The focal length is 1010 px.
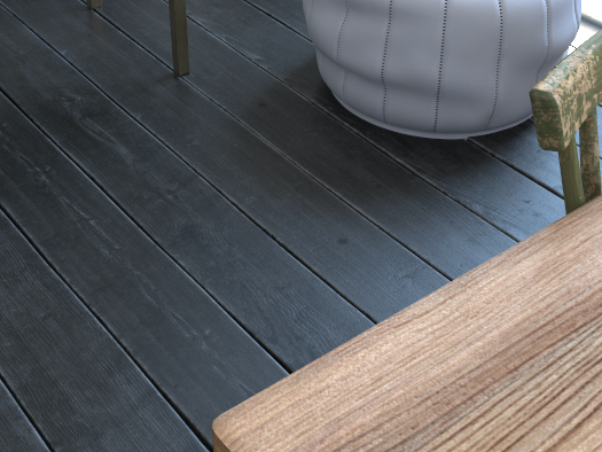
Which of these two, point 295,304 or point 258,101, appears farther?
point 258,101

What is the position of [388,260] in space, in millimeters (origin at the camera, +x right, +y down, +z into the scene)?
(157, 62, 1824)

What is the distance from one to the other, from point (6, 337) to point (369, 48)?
0.87m

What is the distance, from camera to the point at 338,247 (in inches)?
73.0

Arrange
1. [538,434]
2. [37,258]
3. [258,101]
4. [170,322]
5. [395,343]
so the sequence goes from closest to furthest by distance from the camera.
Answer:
[538,434]
[395,343]
[170,322]
[37,258]
[258,101]

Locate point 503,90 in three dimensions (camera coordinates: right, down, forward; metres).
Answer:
(0.41, -0.28, 2.02)

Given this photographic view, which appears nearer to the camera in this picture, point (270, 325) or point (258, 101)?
point (270, 325)

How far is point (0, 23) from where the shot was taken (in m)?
2.54

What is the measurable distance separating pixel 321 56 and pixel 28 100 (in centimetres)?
65

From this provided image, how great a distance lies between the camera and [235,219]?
1.92 metres

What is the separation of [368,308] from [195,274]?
0.31 meters

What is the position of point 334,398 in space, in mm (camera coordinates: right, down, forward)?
(21, 102, 616)

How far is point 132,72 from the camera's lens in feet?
7.72

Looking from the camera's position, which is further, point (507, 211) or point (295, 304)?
point (507, 211)

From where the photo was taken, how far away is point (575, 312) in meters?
0.67

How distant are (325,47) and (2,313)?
2.76 ft

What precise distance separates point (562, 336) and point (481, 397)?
0.08m

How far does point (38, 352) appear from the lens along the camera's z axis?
1658 mm

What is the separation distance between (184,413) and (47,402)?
0.67ft

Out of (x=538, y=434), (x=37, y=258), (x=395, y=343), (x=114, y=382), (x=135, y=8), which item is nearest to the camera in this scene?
(x=538, y=434)

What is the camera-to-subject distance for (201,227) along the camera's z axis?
1.90m

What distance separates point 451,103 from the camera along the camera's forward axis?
6.68ft

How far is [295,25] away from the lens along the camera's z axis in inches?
100
